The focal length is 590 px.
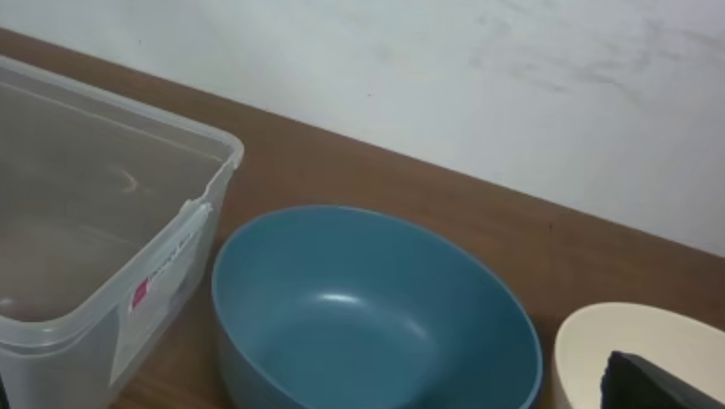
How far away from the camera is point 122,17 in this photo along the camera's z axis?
61.8 centimetres

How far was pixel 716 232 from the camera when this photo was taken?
64.0 centimetres

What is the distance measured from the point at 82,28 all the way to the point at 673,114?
62.6 centimetres

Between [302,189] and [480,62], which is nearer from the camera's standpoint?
[302,189]

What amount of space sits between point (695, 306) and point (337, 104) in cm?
37.7

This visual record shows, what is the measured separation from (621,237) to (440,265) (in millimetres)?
324

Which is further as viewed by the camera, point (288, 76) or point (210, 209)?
point (288, 76)

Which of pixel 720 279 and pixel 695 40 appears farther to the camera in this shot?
pixel 720 279

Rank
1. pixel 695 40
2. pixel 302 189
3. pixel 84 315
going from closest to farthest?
1. pixel 84 315
2. pixel 302 189
3. pixel 695 40

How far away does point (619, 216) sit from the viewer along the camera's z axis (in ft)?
2.121

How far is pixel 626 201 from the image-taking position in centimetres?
63.8

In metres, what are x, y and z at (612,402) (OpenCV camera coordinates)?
(0.039, 0.031, 0.100)

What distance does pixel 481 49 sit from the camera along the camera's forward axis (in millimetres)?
585

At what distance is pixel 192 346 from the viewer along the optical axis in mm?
326

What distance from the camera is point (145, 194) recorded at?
35.5 centimetres

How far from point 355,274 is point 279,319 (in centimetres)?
5.8

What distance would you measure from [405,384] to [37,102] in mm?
280

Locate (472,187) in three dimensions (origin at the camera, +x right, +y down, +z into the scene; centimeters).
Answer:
(11.1, -1.8, 62.5)

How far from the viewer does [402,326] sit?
37.7 cm

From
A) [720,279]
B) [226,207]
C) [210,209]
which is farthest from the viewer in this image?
[720,279]

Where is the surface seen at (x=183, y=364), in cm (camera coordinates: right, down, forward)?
(-9.8, 8.7, 31.3)

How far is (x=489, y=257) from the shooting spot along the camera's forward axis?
20.08 inches

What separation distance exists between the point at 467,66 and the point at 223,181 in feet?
1.170
